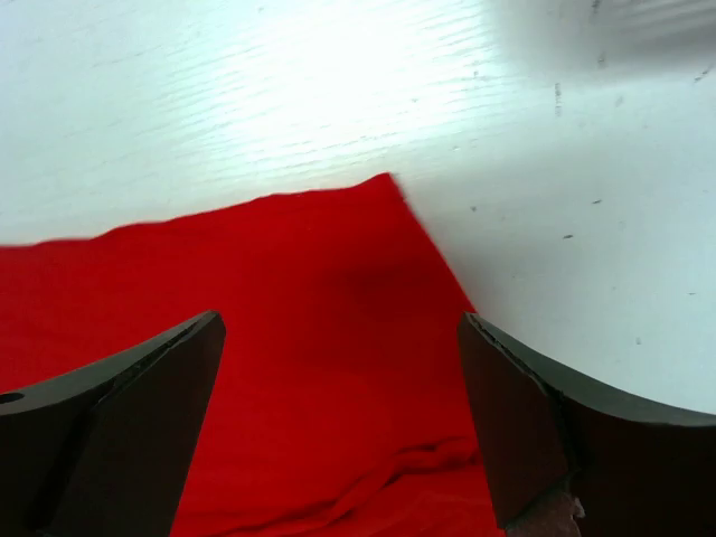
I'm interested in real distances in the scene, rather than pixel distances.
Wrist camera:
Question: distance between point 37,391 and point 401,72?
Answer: Around 19.9 cm.

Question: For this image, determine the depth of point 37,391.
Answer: Around 8.0 cm.

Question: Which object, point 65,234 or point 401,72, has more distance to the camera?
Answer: Point 65,234.

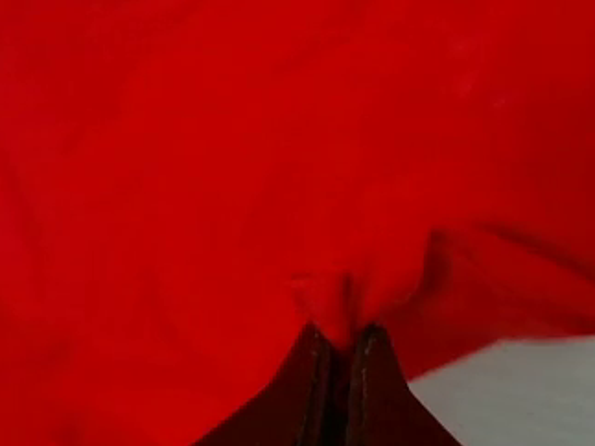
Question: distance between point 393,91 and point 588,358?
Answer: Around 7.6 cm.

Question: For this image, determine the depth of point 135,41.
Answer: Around 18.9 cm.

